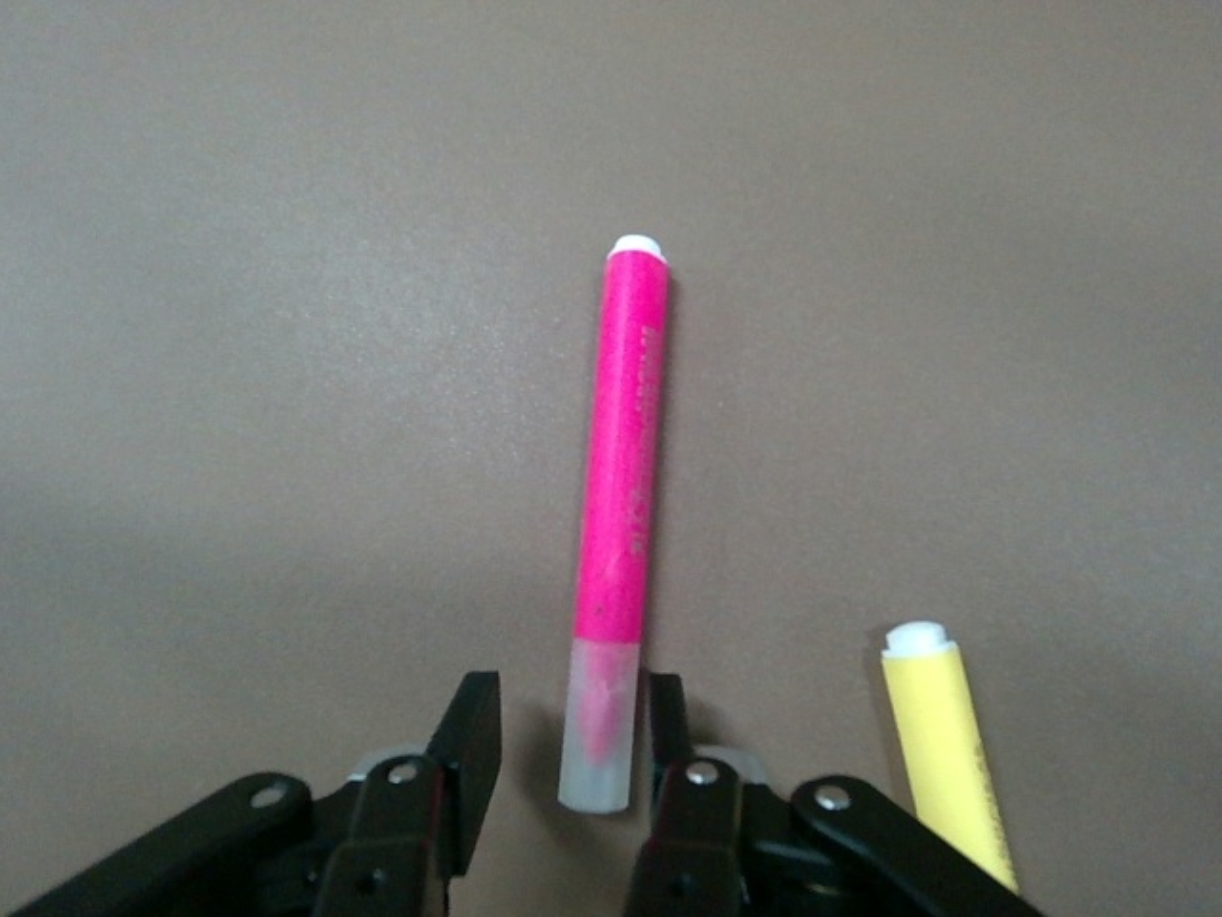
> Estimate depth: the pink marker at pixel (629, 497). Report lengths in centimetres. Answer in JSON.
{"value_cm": 16.7}
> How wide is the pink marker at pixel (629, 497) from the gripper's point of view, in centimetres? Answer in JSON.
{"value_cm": 1.6}
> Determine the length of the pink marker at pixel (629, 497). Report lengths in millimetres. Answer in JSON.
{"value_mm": 131}
